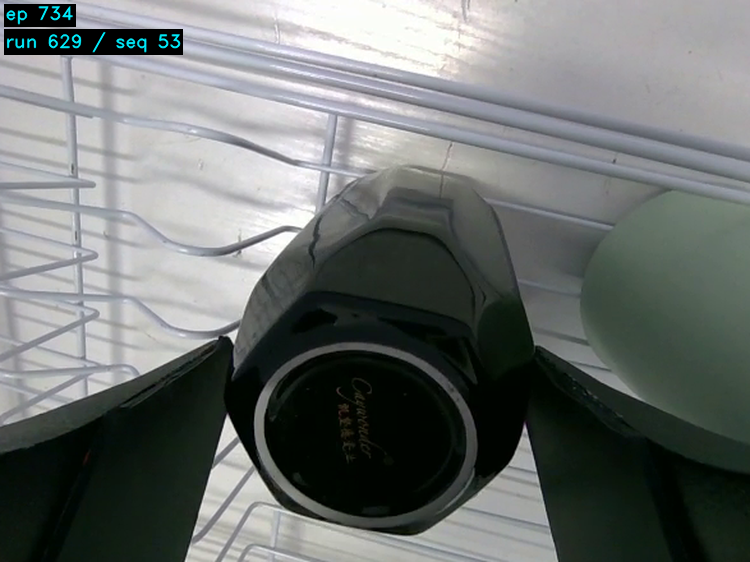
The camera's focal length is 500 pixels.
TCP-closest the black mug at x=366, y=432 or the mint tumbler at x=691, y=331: black mug
